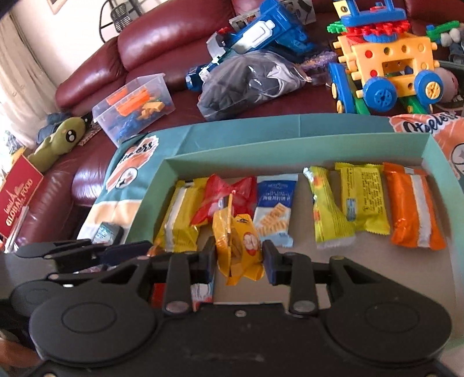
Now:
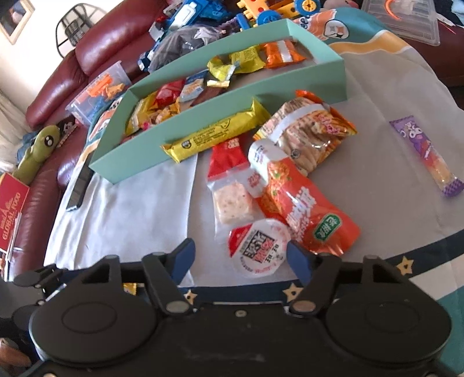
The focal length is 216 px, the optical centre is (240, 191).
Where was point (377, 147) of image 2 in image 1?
out of view
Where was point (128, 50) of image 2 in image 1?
[177, 56]
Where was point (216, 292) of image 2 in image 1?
out of view
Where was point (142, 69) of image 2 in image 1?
[189, 87]
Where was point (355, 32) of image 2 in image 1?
out of view
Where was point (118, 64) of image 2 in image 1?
[160, 78]
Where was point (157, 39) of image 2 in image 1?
[216, 57]
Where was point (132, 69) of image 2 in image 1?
[177, 80]
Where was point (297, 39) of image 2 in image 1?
[432, 177]
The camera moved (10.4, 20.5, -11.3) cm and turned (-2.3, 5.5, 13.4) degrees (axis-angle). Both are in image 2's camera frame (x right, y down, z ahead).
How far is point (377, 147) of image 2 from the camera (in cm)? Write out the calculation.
In image 1: out of view, so can't triangulate
Estimated depth ≈ 18.2 cm
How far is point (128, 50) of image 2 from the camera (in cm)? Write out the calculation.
In image 1: (177, 56)
Lens distortion: too large to triangulate
Estimated depth ≈ 86.8 cm
